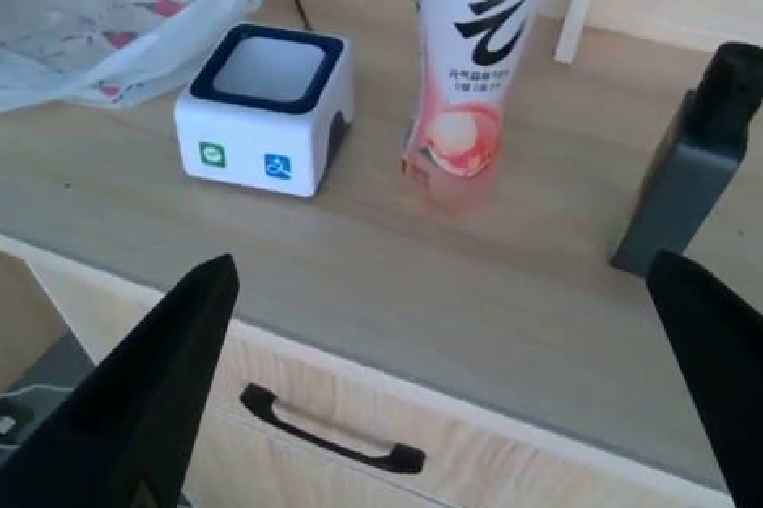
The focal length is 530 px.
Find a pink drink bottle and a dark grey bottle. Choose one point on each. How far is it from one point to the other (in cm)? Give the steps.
Pink drink bottle: pixel (470, 89), depth ≈ 29.5 cm
Dark grey bottle: pixel (695, 159), depth ≈ 26.9 cm
Gap in the image plane ≈ 12.1 cm
Depth gap = 29.5 - 26.9 = 2.6 cm
Distance = sqrt(gap in the image plane^2 + depth gap^2) = sqrt(12.1^2 + 2.6^2) = 12.4 cm
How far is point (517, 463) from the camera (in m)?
0.308
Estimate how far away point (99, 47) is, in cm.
47.4
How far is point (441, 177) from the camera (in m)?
0.340
